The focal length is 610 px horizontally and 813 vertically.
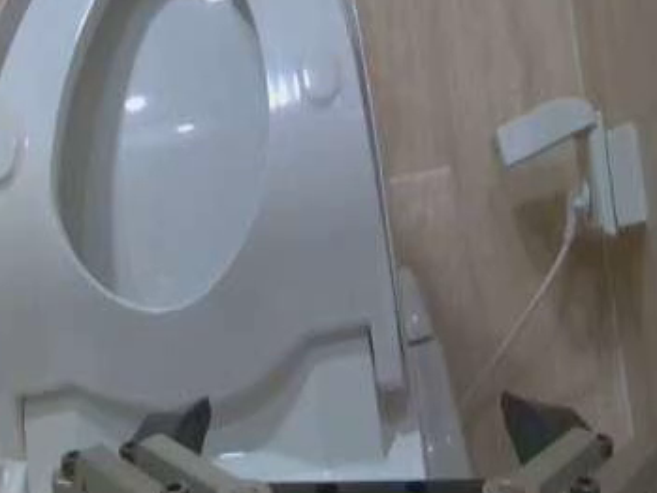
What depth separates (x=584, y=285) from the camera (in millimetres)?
782

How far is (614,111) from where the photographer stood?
725 millimetres

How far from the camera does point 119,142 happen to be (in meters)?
0.571

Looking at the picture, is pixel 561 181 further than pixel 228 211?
Yes

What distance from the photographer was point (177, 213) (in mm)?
549

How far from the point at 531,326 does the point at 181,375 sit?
1.581ft

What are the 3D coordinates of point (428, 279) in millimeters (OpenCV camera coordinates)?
(135, 33, 814)

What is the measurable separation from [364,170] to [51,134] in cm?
28.0

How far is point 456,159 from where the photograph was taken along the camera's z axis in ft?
2.707

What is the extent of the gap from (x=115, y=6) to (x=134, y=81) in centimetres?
6.5

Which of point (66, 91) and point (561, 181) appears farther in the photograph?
point (561, 181)

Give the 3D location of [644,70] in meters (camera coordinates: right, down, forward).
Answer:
(0.336, -0.140, 0.635)

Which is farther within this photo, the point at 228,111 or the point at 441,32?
the point at 441,32

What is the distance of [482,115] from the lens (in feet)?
2.712

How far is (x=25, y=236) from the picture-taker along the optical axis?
0.521 meters

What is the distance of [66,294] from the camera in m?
0.512

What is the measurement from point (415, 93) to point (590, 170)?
10.20 inches

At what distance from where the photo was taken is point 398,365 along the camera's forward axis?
46.0cm

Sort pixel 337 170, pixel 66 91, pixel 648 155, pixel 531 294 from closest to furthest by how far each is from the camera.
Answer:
pixel 337 170 < pixel 66 91 < pixel 648 155 < pixel 531 294

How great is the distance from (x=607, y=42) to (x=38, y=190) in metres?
0.638

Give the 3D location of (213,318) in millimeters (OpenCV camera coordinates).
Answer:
(-91, 44, 495)

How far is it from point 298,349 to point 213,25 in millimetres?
253

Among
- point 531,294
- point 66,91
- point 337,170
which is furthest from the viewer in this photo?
point 531,294
